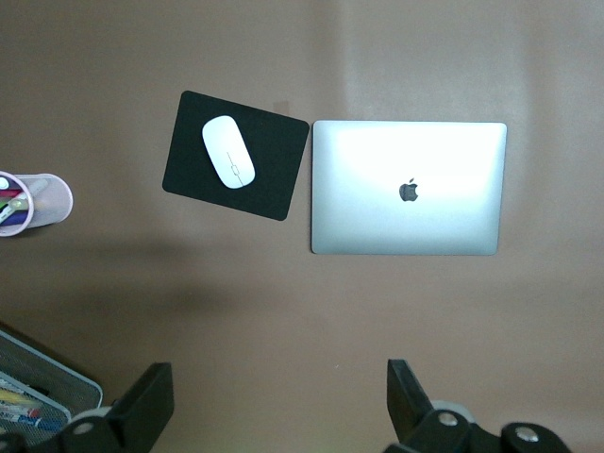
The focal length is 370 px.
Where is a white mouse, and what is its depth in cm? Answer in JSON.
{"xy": [229, 151], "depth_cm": 56.4}
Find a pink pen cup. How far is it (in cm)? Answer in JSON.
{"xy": [42, 203], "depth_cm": 54.9}
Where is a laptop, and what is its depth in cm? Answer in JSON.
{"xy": [407, 188], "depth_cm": 58.1}
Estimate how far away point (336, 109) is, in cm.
57.2
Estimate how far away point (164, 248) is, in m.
0.607
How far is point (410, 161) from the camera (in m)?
0.576
